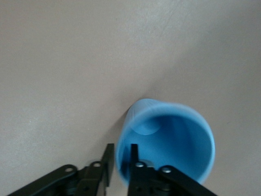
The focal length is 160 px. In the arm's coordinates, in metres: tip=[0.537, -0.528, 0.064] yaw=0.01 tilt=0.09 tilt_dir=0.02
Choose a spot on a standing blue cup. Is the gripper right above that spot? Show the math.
Standing blue cup: at (171, 142)
Going straight down, the gripper lands at: (121, 159)
Error right in the image ≈ 0.062 m
Error up in the image ≈ 0.004 m
Image right, in the arm's axes = (cos(yaw), sin(yaw)) = (cos(0.01), sin(0.01)) = (1.000, 0.010)
Image up, in the arm's axes = (-sin(yaw), cos(yaw)) = (-0.010, 1.000)
Move = error right × image right + error up × image up = 0.062 × (1.000, 0.010) + 0.004 × (-0.010, 1.000) = (0.062, 0.005) m
New position = tip + move = (0.537, -0.528) + (0.062, 0.005) = (0.599, -0.523) m
Length of the move = √(0.062² + 0.005²) = 0.062 m
Lined up (within 0.02 m)? 0.062 ≥ 0.02, so no
